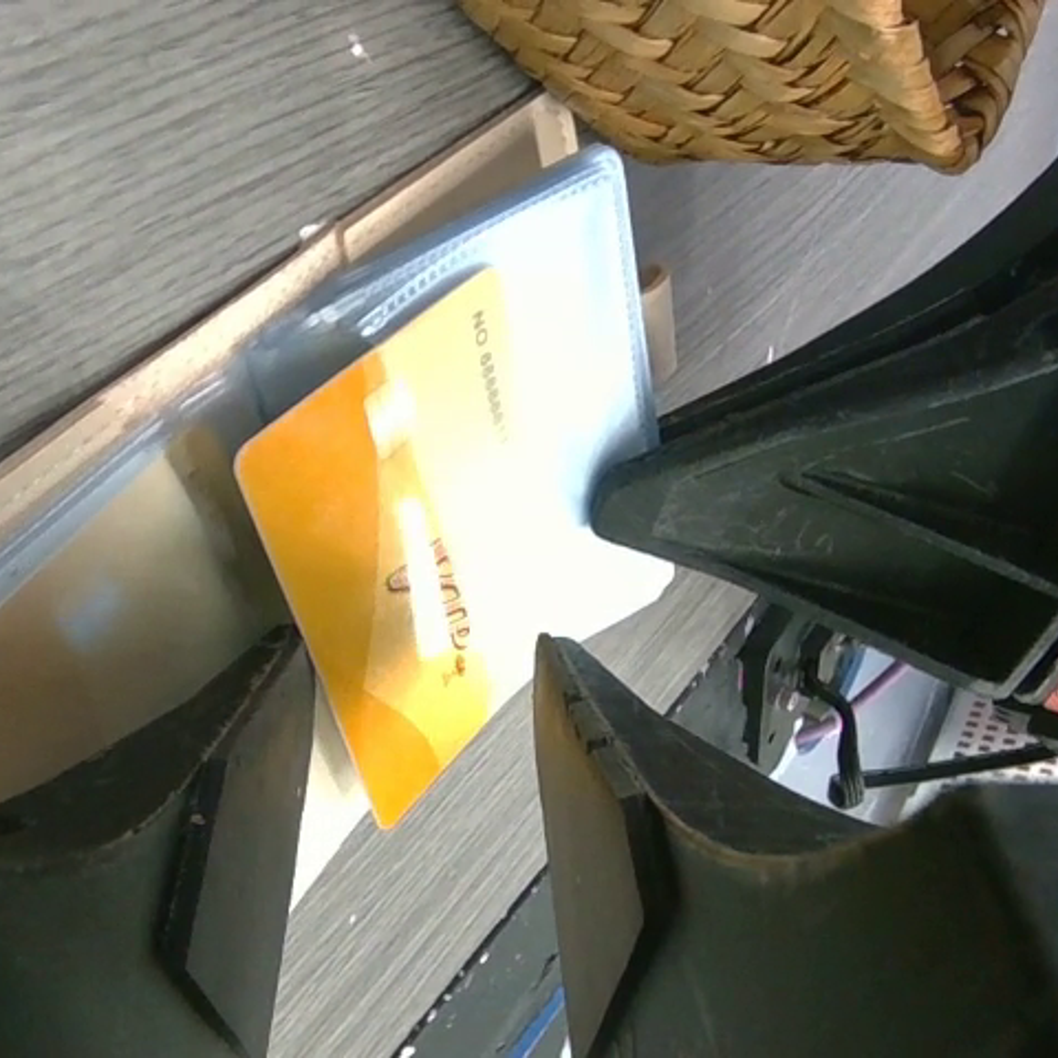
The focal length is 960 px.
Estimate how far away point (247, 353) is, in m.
0.132
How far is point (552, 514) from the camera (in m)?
0.177
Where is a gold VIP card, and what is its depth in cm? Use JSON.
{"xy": [378, 474], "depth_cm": 14.1}
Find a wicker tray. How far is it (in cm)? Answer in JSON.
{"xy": [697, 78], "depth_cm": 13.2}
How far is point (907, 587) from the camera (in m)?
0.176
